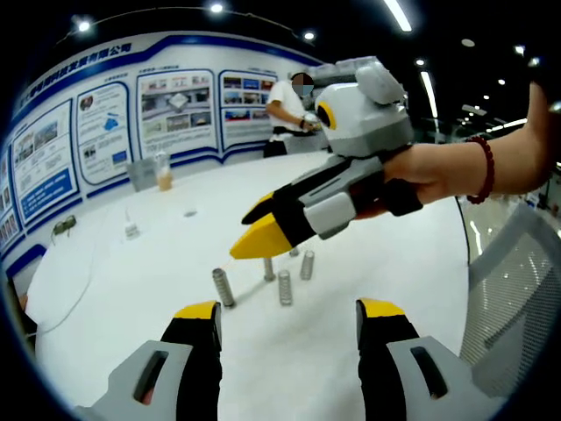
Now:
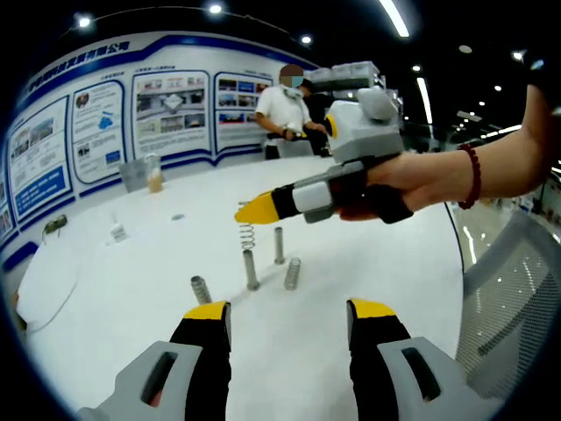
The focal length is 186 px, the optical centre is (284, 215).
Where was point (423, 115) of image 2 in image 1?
[428, 109]
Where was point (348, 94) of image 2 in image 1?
hidden
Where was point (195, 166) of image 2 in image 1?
[202, 163]
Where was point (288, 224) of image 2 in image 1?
hidden
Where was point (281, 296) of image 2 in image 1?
[297, 286]
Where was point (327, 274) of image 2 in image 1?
[339, 265]
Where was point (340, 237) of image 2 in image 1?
[352, 230]
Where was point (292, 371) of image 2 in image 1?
[310, 356]
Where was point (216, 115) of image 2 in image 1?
[221, 113]
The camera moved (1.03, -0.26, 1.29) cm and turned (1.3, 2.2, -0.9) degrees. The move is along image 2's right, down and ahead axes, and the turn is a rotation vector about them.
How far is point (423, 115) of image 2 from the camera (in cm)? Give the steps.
Same point in image 1: (428, 109)
Lens distortion: too large to triangulate
Depth ≈ 360.5 cm
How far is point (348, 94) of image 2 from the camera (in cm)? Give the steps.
Same point in image 1: hidden, so can't triangulate
Depth ≈ 304.1 cm
